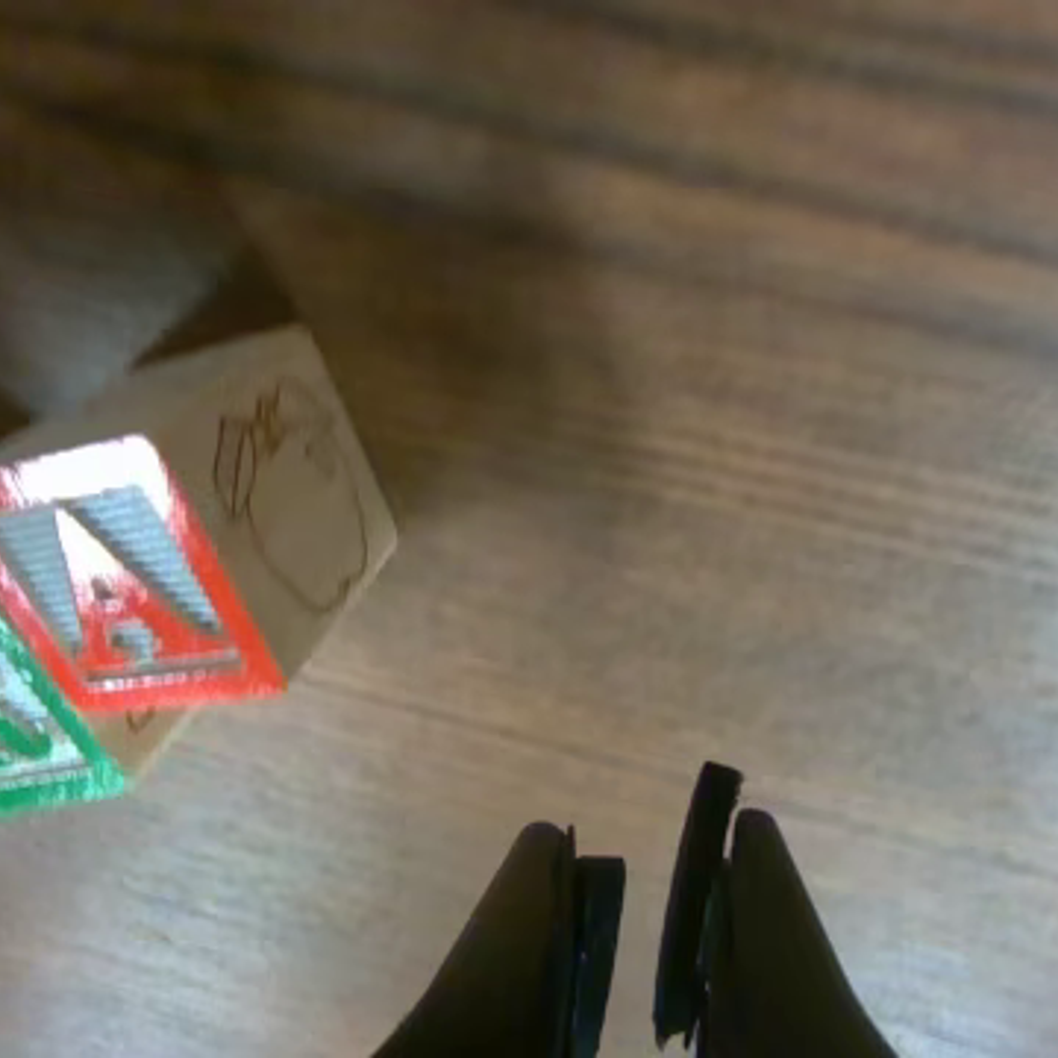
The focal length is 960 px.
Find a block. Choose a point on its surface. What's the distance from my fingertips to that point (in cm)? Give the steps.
Where the fingertips would meet: at (583, 876), depth ≈ 9.5 cm
Block: at (171, 527), depth ≈ 9.2 cm
Forward = object depth − fingertip depth = 9.2 − 9.5 = -0.3 cm
Right of the fingertips ≈ -4.0 cm
Down from the fingertips ≈ -3.5 cm
Distance = √(forward² + right² + down²) = √((-0.3)² + (-4.0)² + (-3.5)²) = 5.3 cm
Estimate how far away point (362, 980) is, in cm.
17.8
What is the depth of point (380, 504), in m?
0.120
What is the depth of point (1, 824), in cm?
18.0
